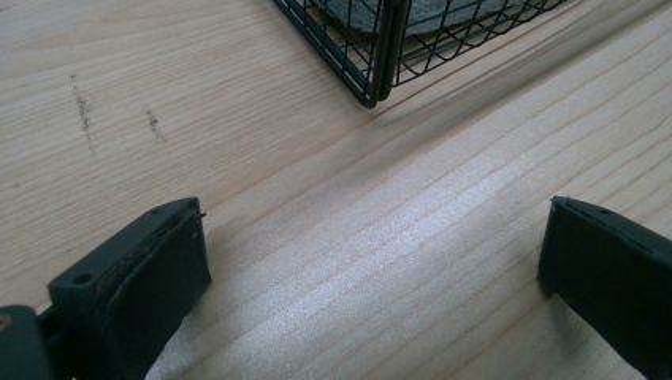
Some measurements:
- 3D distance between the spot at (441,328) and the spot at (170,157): 9.8 cm
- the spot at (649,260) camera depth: 6.1 cm
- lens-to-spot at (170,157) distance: 11.4 cm
